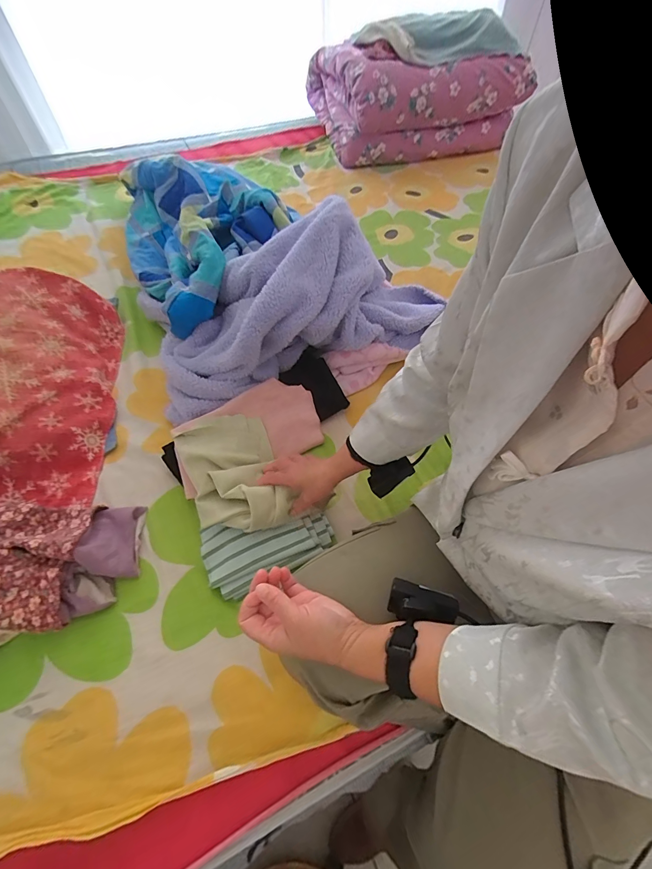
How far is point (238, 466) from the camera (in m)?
0.582
